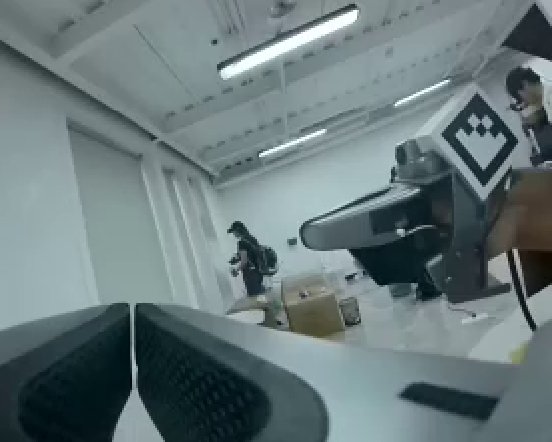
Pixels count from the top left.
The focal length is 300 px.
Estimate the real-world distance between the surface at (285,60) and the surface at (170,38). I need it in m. 1.38 m
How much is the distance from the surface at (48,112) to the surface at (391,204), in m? 1.89 m
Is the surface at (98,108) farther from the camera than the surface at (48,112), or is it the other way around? The surface at (98,108)
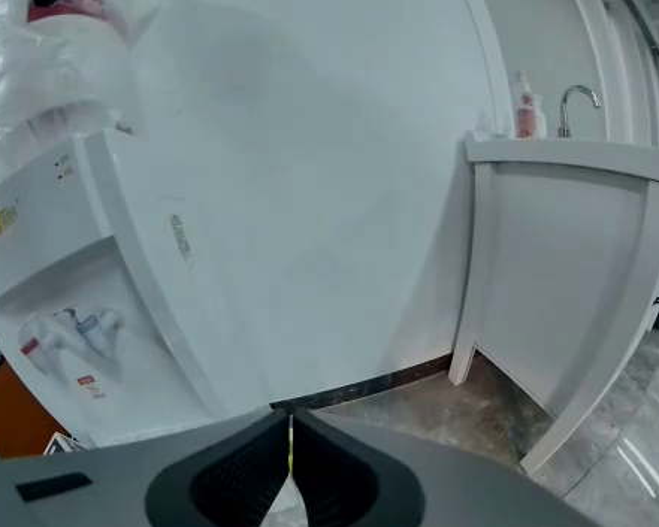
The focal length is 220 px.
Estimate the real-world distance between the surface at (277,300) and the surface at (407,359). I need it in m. 0.47 m
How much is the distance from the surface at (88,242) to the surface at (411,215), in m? 0.58 m
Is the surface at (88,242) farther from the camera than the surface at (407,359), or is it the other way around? The surface at (407,359)
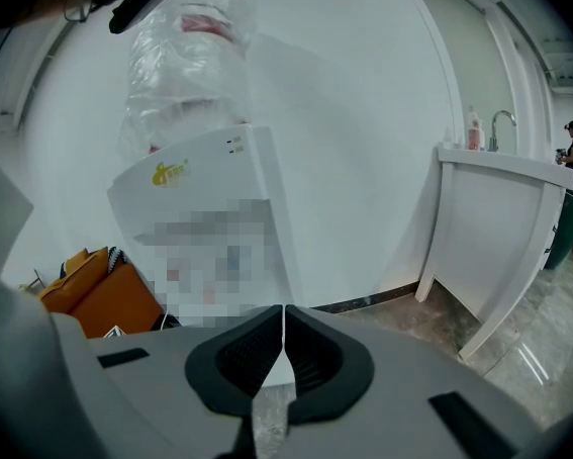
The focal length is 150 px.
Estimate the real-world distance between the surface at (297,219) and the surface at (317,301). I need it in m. 0.41 m
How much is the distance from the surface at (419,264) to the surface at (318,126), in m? 0.77 m
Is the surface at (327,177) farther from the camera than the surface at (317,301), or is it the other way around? The surface at (317,301)
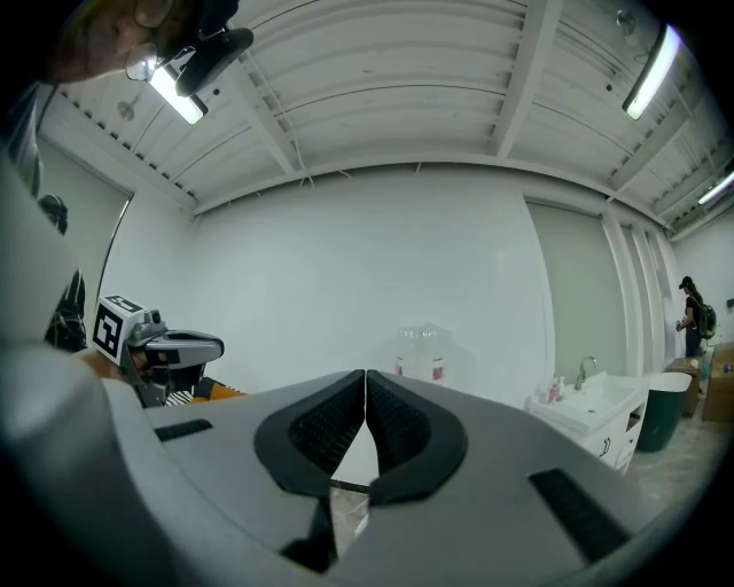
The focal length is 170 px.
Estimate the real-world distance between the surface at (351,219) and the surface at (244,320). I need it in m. 1.25 m
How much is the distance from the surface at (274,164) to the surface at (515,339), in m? 2.50 m
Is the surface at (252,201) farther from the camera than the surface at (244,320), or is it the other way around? The surface at (252,201)
